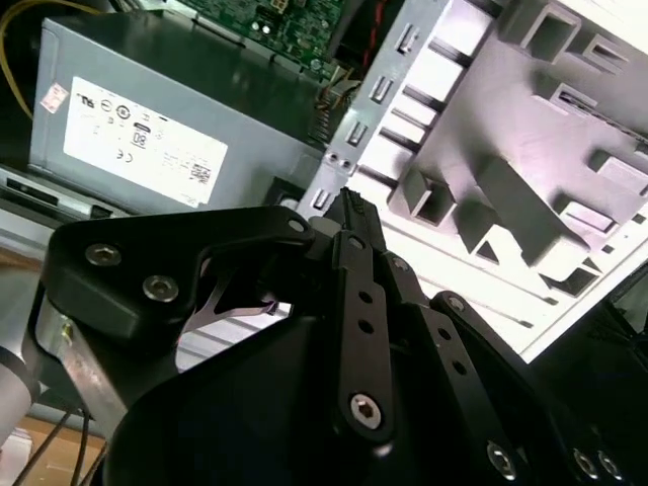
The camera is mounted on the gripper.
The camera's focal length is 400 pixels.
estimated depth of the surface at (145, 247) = 8 cm
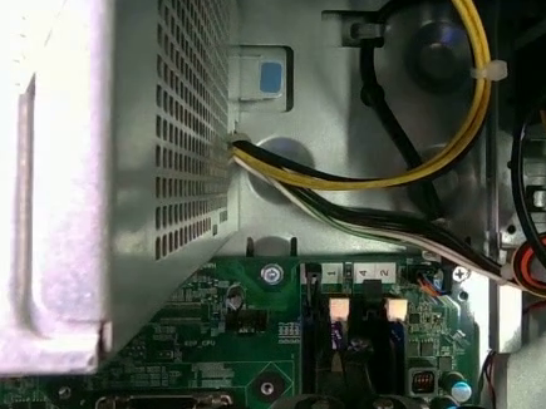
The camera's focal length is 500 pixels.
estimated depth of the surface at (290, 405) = 12 cm
